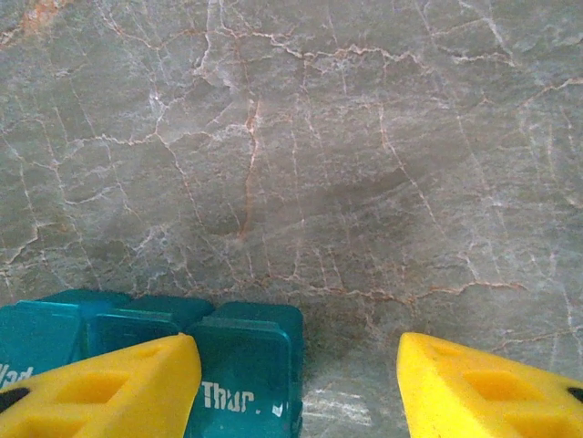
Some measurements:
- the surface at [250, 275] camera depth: 11.2 centimeters.
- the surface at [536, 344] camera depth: 9.8 centimeters.
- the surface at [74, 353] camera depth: 9.4 centimeters.
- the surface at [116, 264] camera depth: 12.1 centimeters.
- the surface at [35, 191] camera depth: 12.5 centimeters.
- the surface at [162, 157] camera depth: 11.5 centimeters.
